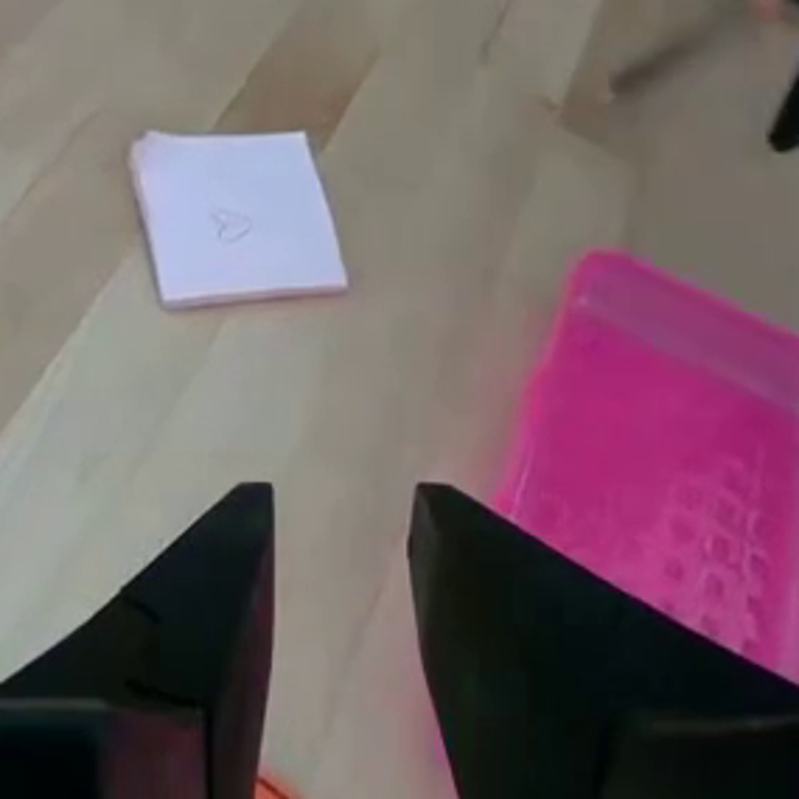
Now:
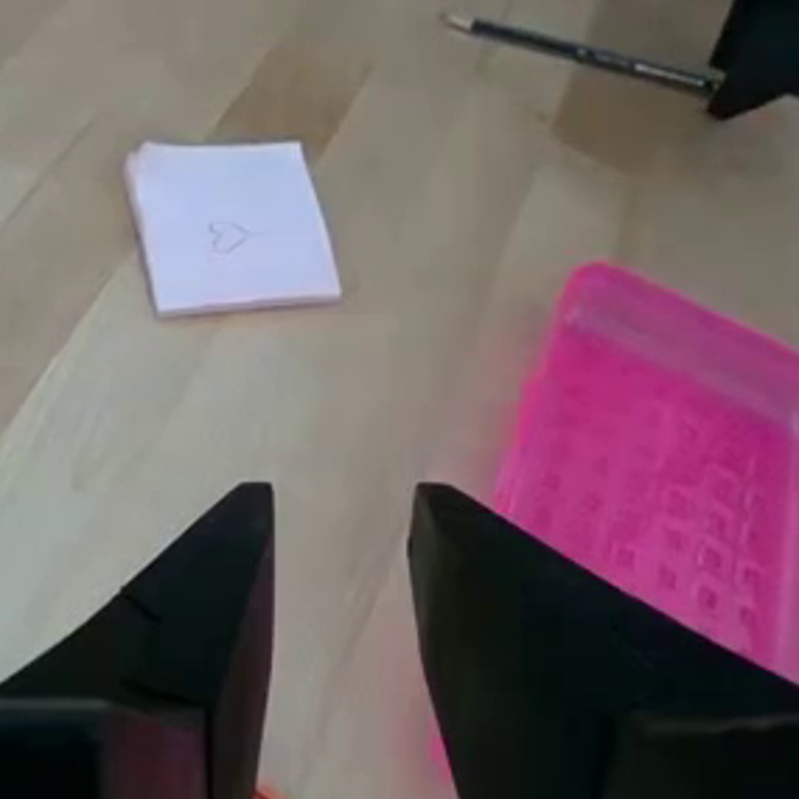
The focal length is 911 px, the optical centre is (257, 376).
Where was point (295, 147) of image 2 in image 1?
[300, 136]
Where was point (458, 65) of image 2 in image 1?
[462, 54]
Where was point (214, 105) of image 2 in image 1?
[218, 95]
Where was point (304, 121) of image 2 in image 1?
[308, 111]
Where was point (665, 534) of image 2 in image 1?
[673, 523]
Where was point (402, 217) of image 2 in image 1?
[407, 207]
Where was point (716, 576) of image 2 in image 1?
[724, 564]
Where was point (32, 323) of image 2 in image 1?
[37, 315]
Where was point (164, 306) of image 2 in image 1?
[169, 297]
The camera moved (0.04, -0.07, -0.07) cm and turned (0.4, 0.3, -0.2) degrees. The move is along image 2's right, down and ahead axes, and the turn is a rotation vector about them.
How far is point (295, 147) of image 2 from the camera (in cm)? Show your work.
Same point in image 1: (300, 136)
Lens distortion: small
With the camera's turn undone = (300, 136) rotated by (-0.4, -0.3, 0.2) degrees = (296, 143)
Shift in y = 143 - 147 = -4 px, too small to triangulate
Depth ~ 39.6 cm
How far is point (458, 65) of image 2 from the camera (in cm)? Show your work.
Same point in image 1: (462, 54)
Lens distortion: small
With the camera's turn undone = (462, 54) rotated by (-0.4, -0.3, 0.2) degrees = (458, 62)
Shift in y = 62 - 65 = -3 px, too small to triangulate
Depth ~ 46.8 cm
